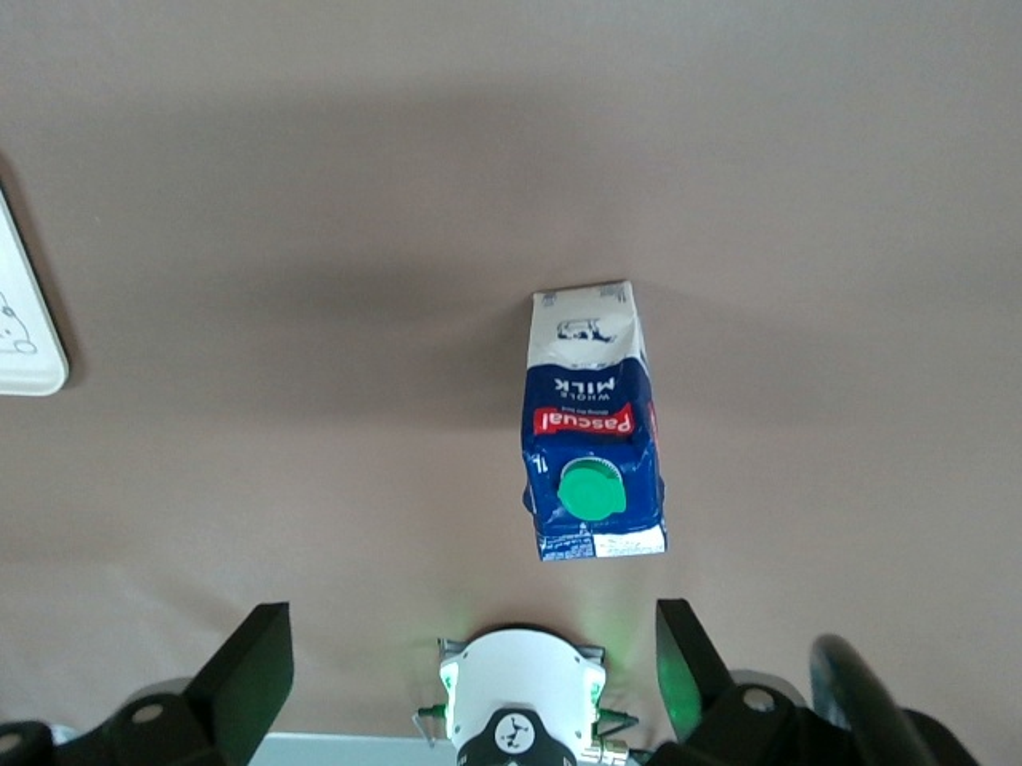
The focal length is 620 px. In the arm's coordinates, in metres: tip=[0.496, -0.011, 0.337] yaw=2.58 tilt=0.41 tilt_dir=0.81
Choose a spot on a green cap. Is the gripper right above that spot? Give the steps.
Green cap: pixel (591, 490)
Where the gripper would land: (534, 241)
Offset right in the image ≈ 0.040 m
Offset up in the image ≈ -0.069 m
Image right, in the arm's axes = (cos(yaw), sin(yaw)) = (cos(2.58), sin(2.58)) = (-0.846, 0.533)
Image up, in the arm's axes = (-sin(yaw), cos(yaw)) = (-0.533, -0.846)
Move = offset right × image right + offset up × image up = 0.040 × (-0.846, 0.533) + (-0.069) × (-0.533, -0.846) = (0.003, 0.080) m
Target = tip + move = (0.496, -0.011) + (0.003, 0.080) = (0.499, 0.069) m
Distance to move = √(0.003² + 0.080²) = 0.080 m
Lined up (within 0.02 m)? 0.080 ≥ 0.02, so no
